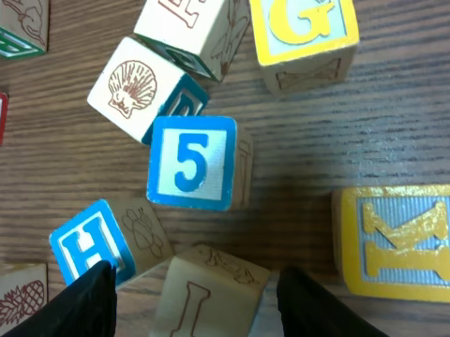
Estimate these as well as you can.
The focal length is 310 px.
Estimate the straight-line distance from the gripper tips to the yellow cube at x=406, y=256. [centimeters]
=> The yellow cube at x=406, y=256 is 5.6 cm away.
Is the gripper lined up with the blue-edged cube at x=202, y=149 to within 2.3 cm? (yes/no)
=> no
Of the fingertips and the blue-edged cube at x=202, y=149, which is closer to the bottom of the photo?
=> The fingertips are nearer the bottom of the photo than the blue-edged cube at x=202, y=149.
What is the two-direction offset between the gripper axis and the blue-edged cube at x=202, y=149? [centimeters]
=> You'd move 0.1 cm to the left and 3.6 cm up.
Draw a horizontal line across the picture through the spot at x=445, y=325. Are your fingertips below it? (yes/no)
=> No.
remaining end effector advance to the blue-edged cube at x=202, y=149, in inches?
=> Something like 0.8 in.
